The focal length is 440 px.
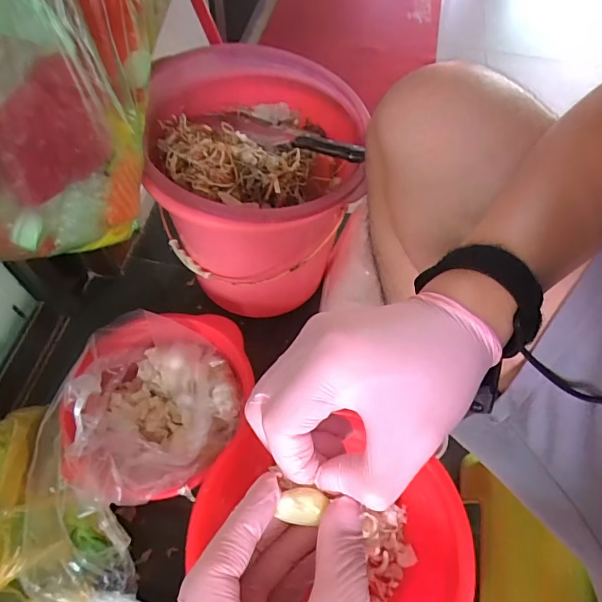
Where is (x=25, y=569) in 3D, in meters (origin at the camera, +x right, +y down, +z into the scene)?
(-0.291, 0.283, 0.468)

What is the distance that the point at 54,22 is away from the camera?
30.7cm

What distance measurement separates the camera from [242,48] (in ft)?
2.244

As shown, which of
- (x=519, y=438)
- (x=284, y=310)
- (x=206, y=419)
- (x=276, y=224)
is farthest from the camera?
(x=284, y=310)

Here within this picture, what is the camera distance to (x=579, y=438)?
0.352 meters

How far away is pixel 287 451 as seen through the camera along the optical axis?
197 mm

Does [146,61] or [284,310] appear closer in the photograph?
[146,61]

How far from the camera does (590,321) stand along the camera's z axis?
13.43 inches

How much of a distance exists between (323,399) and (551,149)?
23.9 cm

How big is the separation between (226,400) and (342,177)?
388 millimetres

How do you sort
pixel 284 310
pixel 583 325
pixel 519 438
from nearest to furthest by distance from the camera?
pixel 583 325
pixel 519 438
pixel 284 310

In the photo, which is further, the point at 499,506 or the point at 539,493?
the point at 499,506

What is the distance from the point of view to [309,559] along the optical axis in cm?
20.3

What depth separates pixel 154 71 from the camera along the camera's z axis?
671 millimetres

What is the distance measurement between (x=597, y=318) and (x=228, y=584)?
32.0 cm

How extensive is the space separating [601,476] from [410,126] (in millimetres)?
314

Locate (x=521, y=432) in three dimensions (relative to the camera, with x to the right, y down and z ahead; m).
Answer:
(0.194, 0.116, 0.391)

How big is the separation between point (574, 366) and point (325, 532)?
27.2 cm

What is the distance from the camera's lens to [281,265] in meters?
0.684

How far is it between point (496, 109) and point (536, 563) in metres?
0.474

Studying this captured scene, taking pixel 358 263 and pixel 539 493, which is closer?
pixel 539 493

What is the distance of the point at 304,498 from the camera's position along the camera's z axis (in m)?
0.198

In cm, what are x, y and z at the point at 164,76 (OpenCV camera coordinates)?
(-21.0, -34.5, 68.5)
